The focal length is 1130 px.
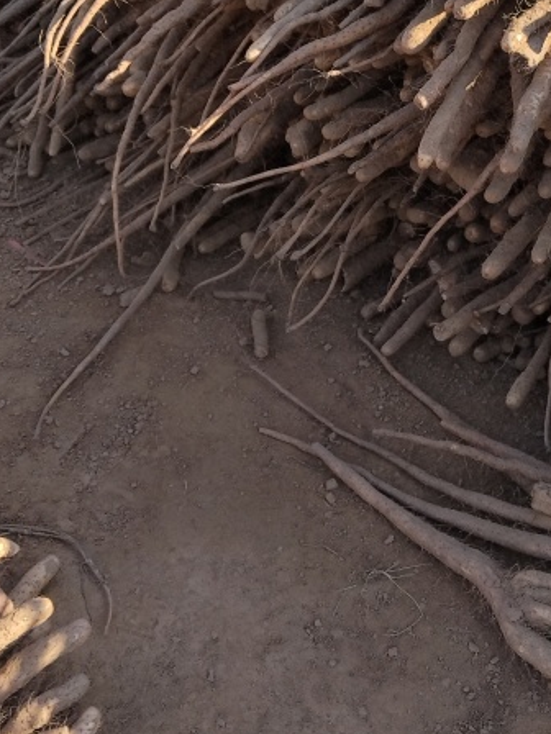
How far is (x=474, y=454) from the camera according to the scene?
2.97m

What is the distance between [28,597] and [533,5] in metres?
1.78

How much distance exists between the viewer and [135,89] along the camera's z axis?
334 cm

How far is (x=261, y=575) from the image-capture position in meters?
2.91

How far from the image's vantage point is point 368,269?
336 cm

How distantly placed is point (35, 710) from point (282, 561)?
27.9 inches

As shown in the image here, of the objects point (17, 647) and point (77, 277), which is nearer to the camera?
point (17, 647)

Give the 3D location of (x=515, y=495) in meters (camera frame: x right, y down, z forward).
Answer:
(0.62, 0.32, 2.97)

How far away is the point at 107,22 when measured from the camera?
3.57m

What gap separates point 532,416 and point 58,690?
1359 mm

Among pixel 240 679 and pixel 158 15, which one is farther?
pixel 158 15

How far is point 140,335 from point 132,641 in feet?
3.21

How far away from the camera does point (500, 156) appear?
2547 millimetres

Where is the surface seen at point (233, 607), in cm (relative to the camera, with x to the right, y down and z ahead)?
(-10, 57, 287)

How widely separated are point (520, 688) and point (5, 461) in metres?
1.48

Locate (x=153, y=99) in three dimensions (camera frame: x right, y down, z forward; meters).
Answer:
(-0.37, -0.81, 3.36)

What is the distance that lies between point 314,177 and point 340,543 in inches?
41.0

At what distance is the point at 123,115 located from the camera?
12.2ft

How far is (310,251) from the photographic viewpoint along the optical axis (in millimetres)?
3345

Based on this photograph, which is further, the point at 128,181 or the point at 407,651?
the point at 128,181

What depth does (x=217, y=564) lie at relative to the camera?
2949 millimetres
